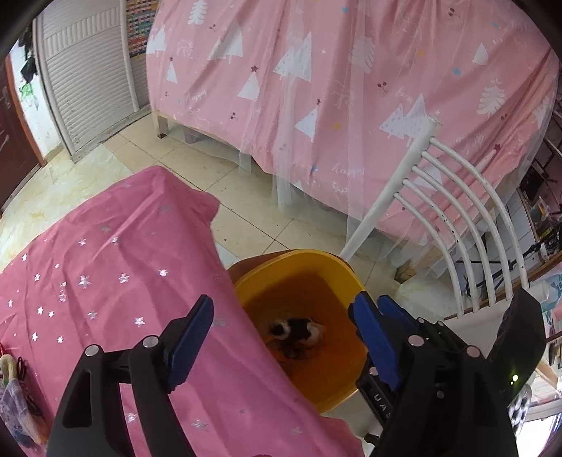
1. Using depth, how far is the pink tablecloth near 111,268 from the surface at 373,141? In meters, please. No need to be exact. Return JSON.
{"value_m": 0.91}
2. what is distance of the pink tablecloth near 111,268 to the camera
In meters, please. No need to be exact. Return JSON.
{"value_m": 0.17}
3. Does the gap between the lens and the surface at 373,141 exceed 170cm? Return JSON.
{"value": false}
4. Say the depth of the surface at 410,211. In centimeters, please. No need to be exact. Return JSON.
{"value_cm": 39}
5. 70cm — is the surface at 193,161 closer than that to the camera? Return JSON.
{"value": false}
